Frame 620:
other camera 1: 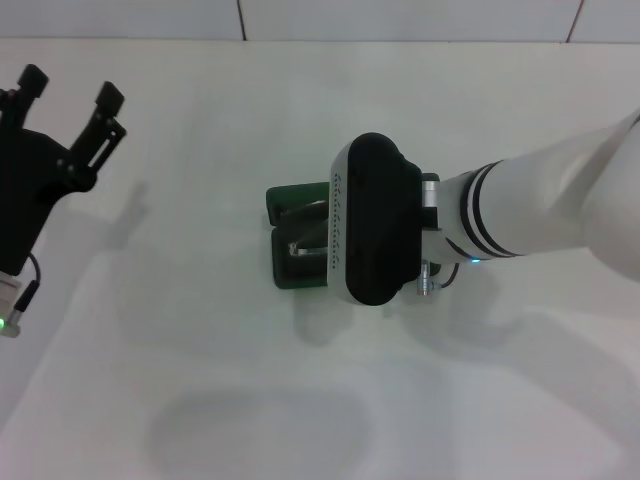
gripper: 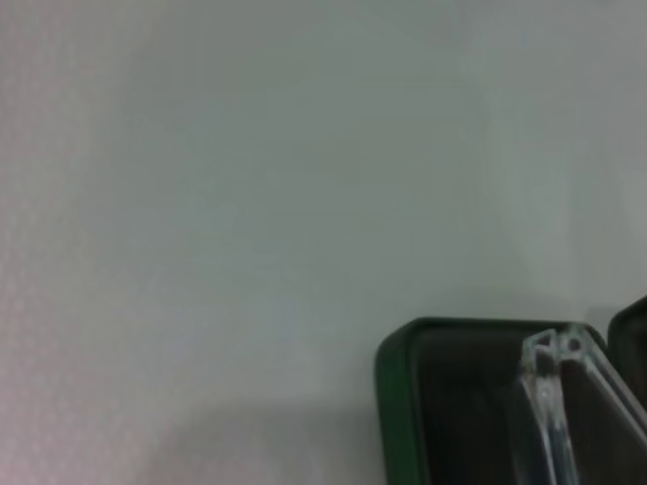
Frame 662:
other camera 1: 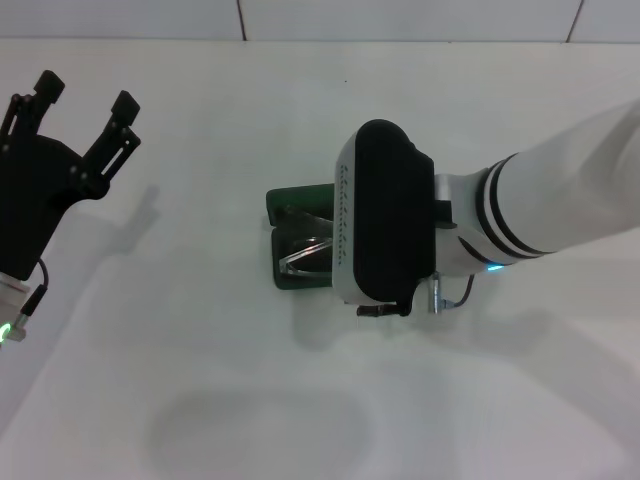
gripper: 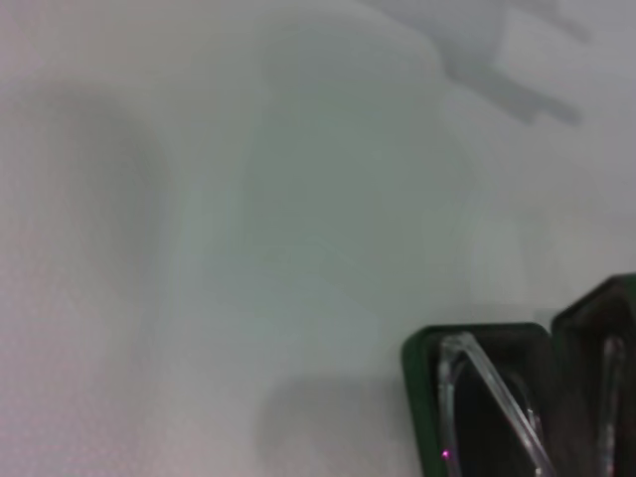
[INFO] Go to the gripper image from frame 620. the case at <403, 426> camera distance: 205 millimeters
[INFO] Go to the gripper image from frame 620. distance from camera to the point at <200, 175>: 219 millimeters
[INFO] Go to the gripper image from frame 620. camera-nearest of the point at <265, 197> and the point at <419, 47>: The point at <265, 197>
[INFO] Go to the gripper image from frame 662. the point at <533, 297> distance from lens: 283 millimeters
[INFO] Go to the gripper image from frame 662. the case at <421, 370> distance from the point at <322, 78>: 147 millimeters
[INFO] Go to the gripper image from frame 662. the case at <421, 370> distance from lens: 233 millimeters
